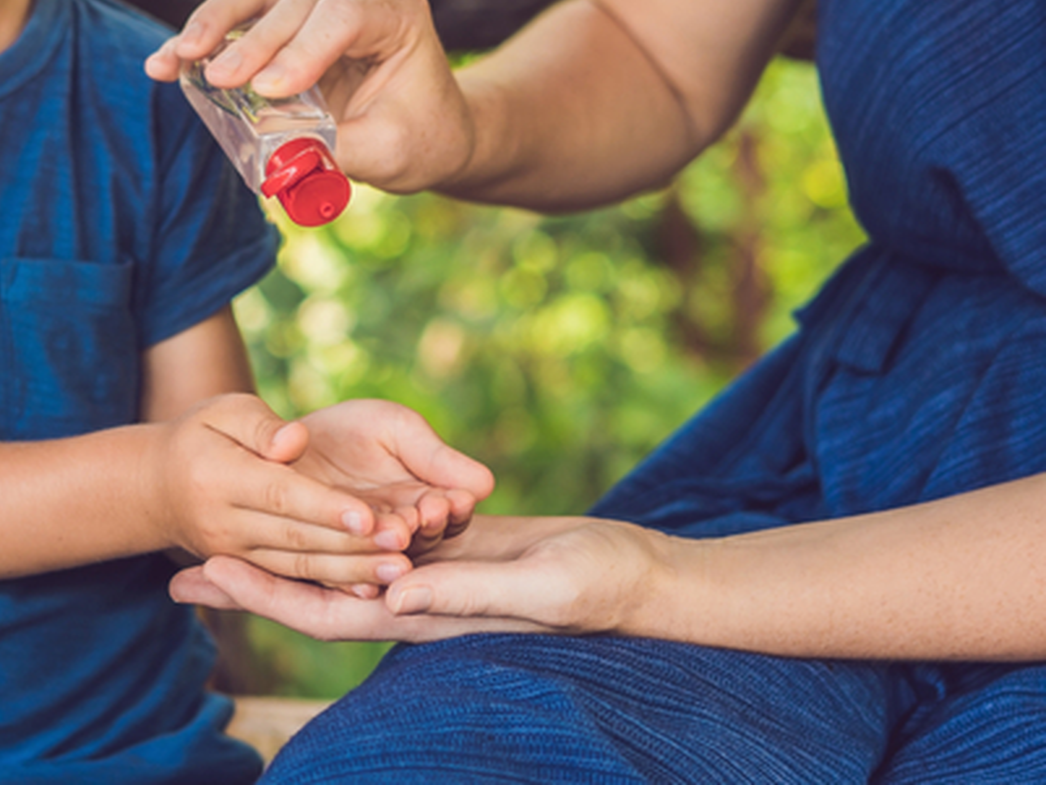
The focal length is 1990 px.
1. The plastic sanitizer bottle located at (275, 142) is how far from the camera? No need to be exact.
820 mm.
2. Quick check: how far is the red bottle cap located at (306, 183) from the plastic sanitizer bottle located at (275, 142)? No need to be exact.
43 mm.
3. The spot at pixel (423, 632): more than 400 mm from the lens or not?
Yes.
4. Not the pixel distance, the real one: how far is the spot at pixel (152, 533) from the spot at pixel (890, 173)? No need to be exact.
384 mm.
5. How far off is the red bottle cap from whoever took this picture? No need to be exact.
784 mm.
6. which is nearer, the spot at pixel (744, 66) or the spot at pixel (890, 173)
The spot at pixel (890, 173).
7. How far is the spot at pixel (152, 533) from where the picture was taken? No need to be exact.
880 mm.
